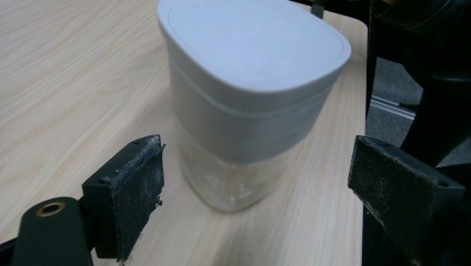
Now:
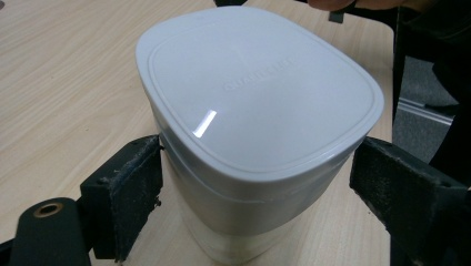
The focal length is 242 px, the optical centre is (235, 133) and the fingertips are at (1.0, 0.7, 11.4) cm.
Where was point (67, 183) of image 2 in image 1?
[75, 148]
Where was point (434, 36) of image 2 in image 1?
[402, 27]
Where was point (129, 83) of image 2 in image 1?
[128, 65]
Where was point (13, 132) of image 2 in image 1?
[19, 105]
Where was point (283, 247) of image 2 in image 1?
[273, 199]
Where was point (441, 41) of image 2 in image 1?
[408, 32]
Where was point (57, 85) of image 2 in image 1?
[58, 65]
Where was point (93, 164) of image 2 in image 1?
[99, 133]
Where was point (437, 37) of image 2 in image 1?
[404, 28]
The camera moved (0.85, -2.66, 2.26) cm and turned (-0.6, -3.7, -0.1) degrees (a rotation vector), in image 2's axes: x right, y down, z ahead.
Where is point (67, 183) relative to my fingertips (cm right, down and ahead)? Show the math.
Match in image 1: (75, 148)
Lens distortion: small
Corrected for the turn = (75, 148) rotated by (0.6, 3.7, 0.1) degrees = (97, 145)
Disparity in y = 145 - 183 = -38 px
Pixels from centre = 145 - 133 = 12 px
Depth = (focal length * move down - pixels from centre * move ahead) / disparity = (242 * (-2.66) - 12 * 2.26) / (-38) = (-643.72 - 27.12) / (-38) = -670.84 / (-38) = 17.7 cm
Right of the camera ~ -12.5 cm
Down from the camera ~ 3.7 cm
From the fingertips = (right, down, depth) - fingertips = (-12.5, 3.7, 17.7) - (1.0, 0.7, 11.4) = (-13.5, 3.0, 6.3) cm
Between the fingers? no
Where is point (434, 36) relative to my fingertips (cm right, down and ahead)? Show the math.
Match in image 1: (402, 27)
Lens distortion: small
Corrected for the turn = (402, 27) rotated by (0.6, 3.7, 0.1) degrees = (427, 19)
Disparity in y = 19 - 36 = -17 px
Pixels from centre = 19 - 133 = -114 px
Depth = (focal length * move down - pixels from centre * move ahead) / disparity = (242 * (-2.66) - (-114) * 2.26) / (-17) = (-643.72 - (-257.64)) / (-17) = -386.08 / (-17) = 22.7 cm
Right of the camera ~ 18.9 cm
Down from the camera ~ -9.2 cm
From the fingertips = (right, down, depth) - fingertips = (18.9, -9.2, 22.7) - (1.0, 0.7, 11.4) = (17.9, -9.9, 11.3) cm
Between the fingers? no
